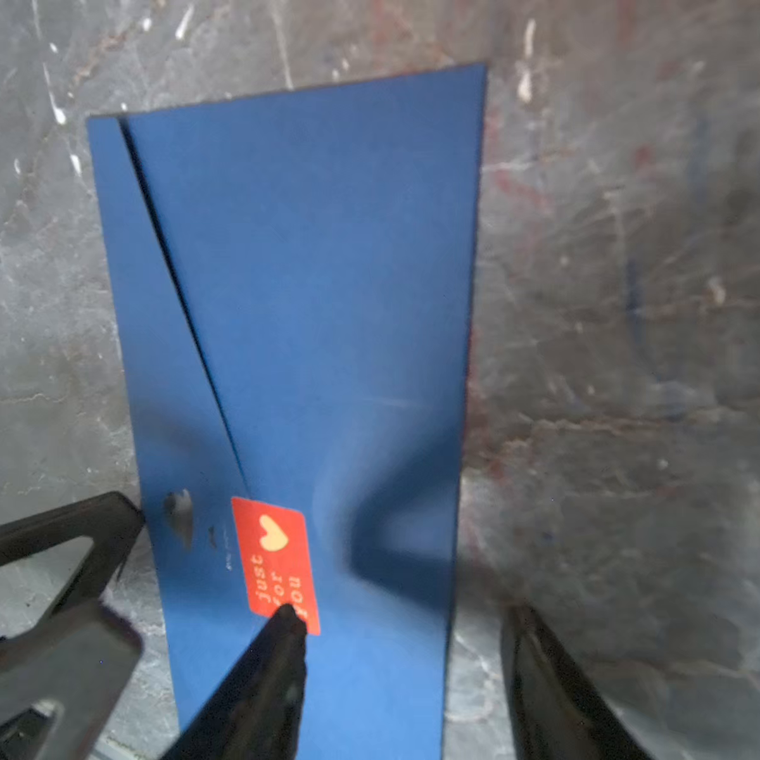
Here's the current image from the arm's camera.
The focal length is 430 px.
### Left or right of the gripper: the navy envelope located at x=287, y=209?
left

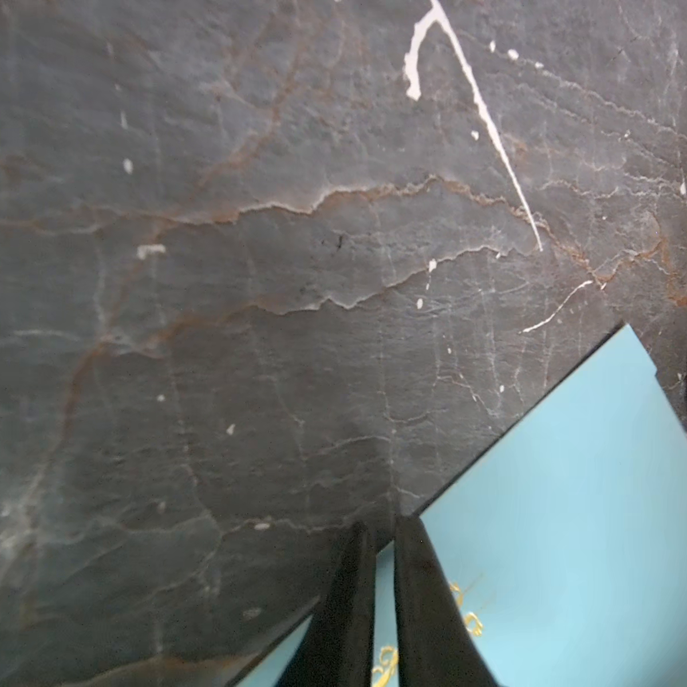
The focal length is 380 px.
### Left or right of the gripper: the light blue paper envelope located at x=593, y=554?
right

